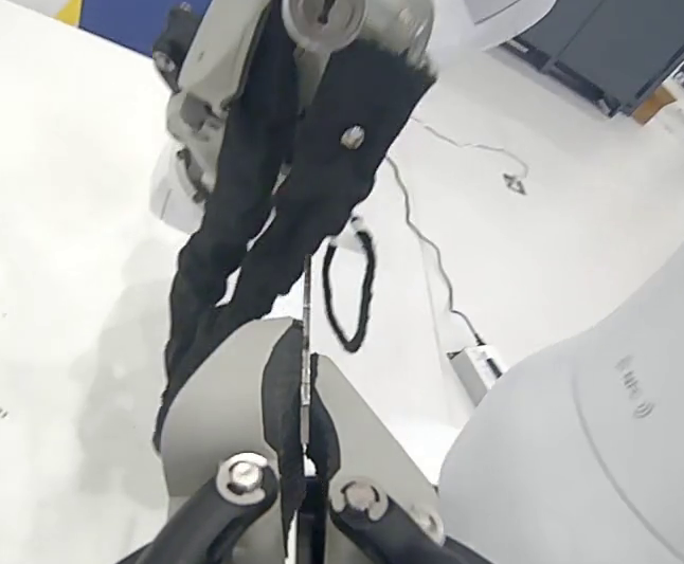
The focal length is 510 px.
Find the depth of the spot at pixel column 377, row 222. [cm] Roughly 186.0 cm from the viewpoint.
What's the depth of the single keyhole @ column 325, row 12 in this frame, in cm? The camera is 12.8 cm from the single keyhole @ column 325, row 12.
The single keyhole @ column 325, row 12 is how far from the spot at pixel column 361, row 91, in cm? Approximately 2.8 cm.
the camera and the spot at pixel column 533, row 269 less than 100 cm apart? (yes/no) no
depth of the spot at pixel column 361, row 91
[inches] 6.0 in.
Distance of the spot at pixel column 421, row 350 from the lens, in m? Close to 1.510 m.
